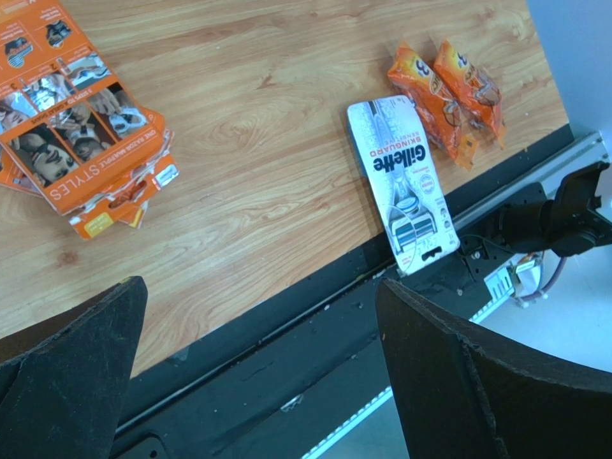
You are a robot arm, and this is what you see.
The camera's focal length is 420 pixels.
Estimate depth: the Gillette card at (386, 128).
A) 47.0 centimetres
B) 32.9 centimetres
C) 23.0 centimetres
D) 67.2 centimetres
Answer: A) 47.0 centimetres
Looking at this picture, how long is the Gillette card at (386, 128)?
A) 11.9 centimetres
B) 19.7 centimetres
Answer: B) 19.7 centimetres
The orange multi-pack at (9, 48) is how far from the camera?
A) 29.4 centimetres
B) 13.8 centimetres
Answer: A) 29.4 centimetres
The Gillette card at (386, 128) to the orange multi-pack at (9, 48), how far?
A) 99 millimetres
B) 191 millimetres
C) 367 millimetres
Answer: C) 367 millimetres
